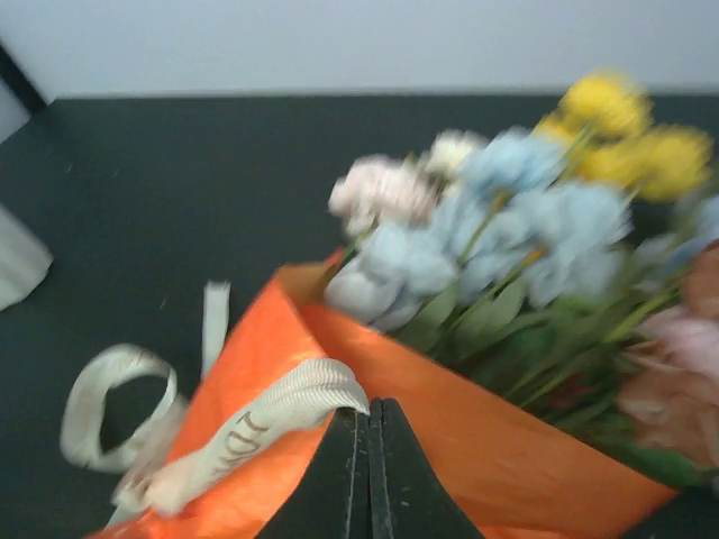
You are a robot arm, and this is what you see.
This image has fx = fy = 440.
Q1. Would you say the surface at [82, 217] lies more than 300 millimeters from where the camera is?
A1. Yes

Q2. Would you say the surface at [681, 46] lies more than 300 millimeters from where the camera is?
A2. Yes

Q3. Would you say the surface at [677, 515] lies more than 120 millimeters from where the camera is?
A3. Yes

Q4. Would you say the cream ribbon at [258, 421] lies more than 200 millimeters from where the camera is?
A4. No

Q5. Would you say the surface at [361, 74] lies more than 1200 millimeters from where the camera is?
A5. No

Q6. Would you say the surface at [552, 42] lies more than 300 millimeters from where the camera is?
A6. Yes

